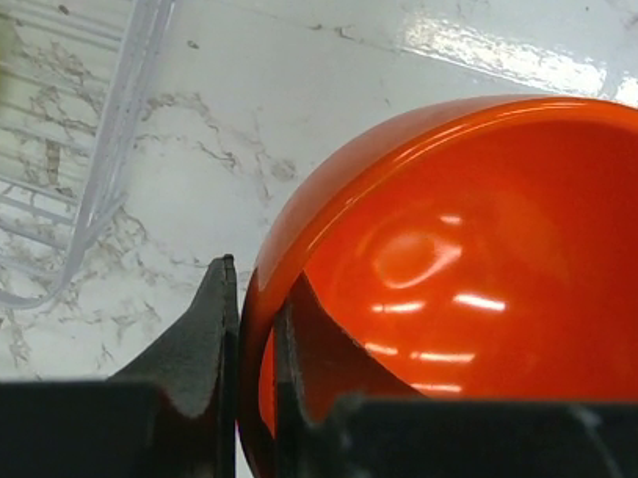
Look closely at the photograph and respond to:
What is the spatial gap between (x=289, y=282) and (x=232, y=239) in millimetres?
243

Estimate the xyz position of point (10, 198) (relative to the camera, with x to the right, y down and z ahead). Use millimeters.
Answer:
(-181, -23, 345)

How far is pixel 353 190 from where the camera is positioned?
106 mm

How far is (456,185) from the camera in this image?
17.1 centimetres

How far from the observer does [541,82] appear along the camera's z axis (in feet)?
1.08

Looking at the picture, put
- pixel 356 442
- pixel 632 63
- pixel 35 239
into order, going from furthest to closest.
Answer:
pixel 35 239, pixel 632 63, pixel 356 442

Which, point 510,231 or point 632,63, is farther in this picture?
point 632,63

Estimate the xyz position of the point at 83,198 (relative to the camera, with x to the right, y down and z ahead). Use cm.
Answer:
(-13.7, -2.3, 34.6)

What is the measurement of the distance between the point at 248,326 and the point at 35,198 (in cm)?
29.6

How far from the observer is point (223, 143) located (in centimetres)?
33.9

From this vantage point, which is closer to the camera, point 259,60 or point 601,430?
point 601,430

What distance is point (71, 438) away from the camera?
0.03 metres

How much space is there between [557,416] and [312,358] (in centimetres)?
5.3

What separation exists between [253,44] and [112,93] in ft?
0.28

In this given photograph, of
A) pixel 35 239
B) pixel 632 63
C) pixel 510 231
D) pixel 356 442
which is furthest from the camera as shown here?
pixel 35 239

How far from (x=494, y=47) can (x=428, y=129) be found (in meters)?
0.24

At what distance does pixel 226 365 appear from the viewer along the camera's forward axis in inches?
3.25

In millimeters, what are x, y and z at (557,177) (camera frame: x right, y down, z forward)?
(60, -16, 160)

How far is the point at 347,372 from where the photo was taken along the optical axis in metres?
0.08

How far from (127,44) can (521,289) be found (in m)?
0.26

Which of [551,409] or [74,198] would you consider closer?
[551,409]

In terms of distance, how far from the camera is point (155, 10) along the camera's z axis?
328mm

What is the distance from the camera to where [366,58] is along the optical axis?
0.33 meters
